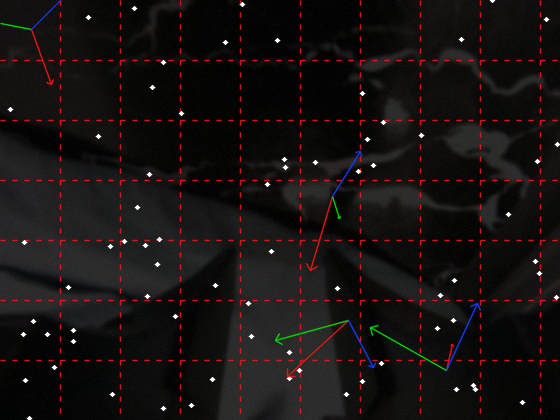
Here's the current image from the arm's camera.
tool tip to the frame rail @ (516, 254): 4.0 inches.
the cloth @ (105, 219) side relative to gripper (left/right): Left.
